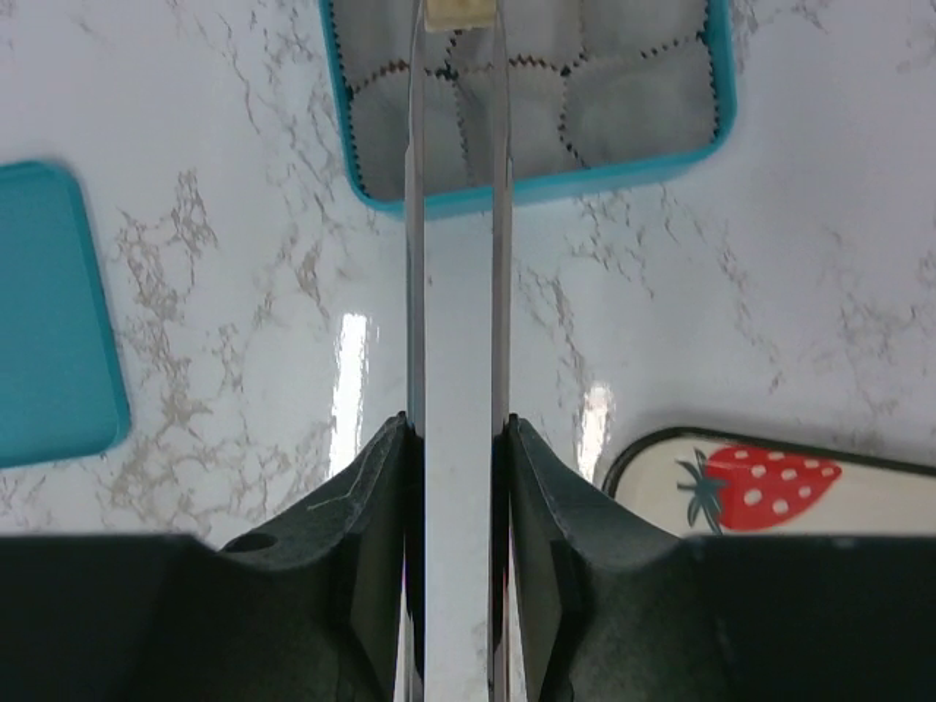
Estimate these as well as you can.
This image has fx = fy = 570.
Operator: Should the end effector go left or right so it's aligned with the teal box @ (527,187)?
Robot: right
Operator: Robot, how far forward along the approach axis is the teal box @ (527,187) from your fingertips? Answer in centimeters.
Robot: 15.3 centimeters
